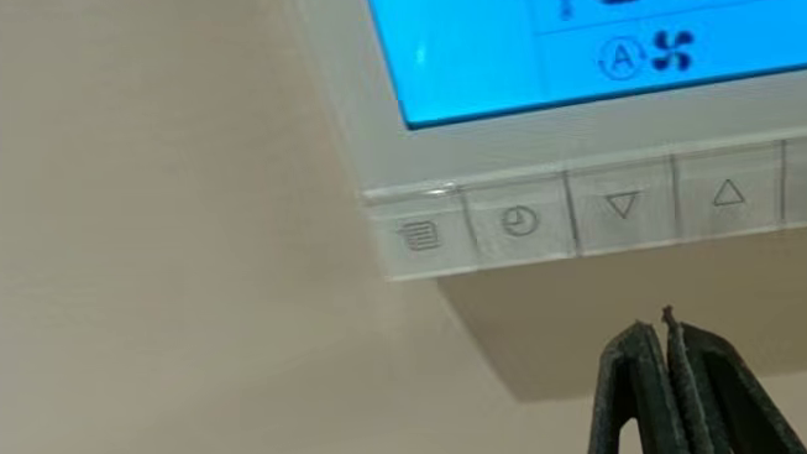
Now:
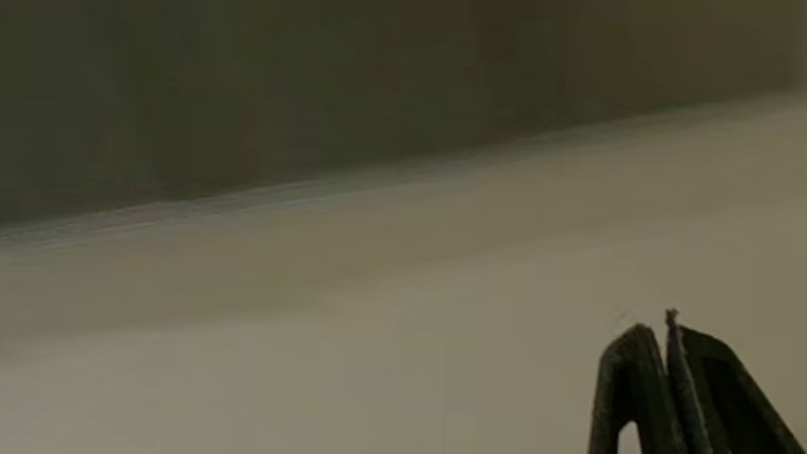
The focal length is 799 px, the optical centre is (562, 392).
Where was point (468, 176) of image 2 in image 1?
out of view
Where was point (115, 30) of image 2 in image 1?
out of view
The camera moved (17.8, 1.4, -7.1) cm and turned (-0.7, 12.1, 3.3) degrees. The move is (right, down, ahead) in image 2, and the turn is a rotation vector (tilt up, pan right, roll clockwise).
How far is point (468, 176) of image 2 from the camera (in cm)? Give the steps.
Match in image 1: out of view, so can't triangulate
Depth ~ 26.2 cm
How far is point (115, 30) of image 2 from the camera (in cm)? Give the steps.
Match in image 1: out of view, so can't triangulate
Depth ~ 19.5 cm
